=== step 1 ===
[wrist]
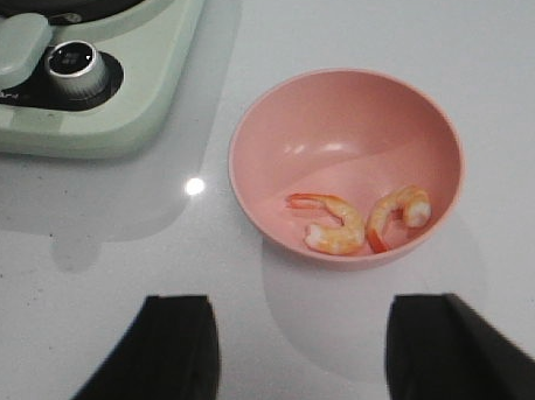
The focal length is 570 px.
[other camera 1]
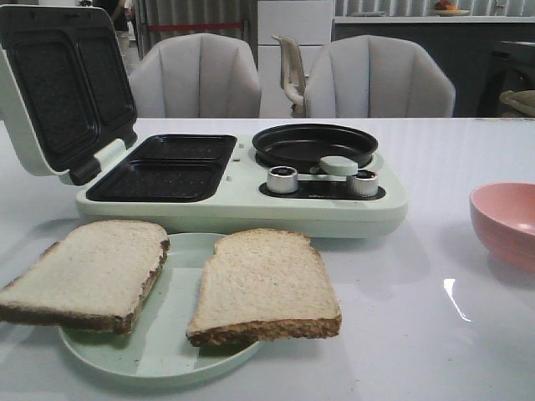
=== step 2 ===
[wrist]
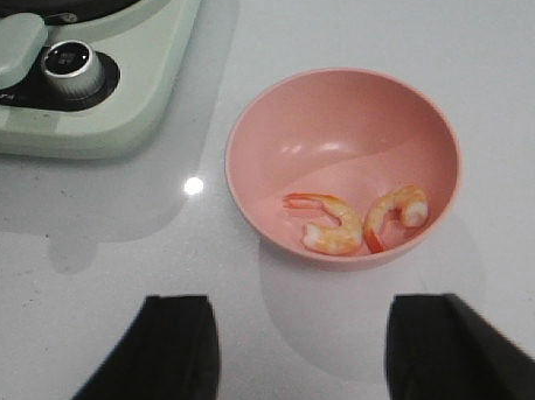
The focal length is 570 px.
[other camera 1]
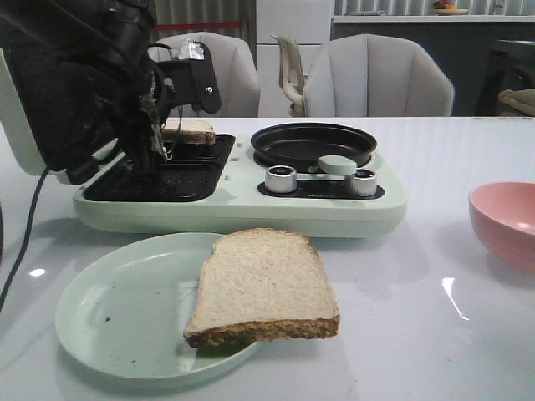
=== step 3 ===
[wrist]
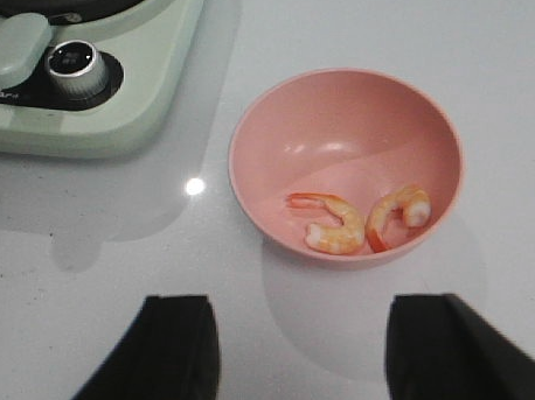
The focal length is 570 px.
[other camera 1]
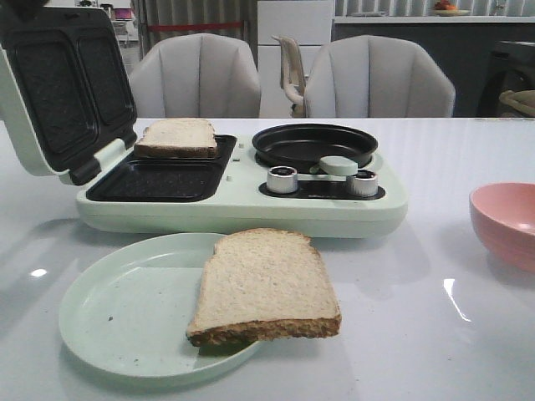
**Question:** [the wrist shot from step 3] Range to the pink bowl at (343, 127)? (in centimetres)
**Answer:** 37.5

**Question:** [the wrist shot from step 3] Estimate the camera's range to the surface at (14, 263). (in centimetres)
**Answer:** 37.0

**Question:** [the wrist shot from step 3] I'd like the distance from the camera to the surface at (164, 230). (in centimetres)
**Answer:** 37.3

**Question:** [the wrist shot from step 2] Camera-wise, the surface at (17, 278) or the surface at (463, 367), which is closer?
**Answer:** surface at (463, 367)

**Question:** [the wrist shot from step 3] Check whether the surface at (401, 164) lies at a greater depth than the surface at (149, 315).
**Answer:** Yep.

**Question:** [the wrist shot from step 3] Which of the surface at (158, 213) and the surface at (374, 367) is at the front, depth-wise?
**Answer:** surface at (374, 367)

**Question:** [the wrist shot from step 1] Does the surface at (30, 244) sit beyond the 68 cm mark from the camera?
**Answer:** Nope.

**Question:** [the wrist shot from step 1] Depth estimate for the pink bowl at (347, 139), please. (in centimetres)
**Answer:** 37.7

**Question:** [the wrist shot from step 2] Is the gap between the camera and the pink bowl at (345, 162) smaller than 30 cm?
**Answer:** Nope.

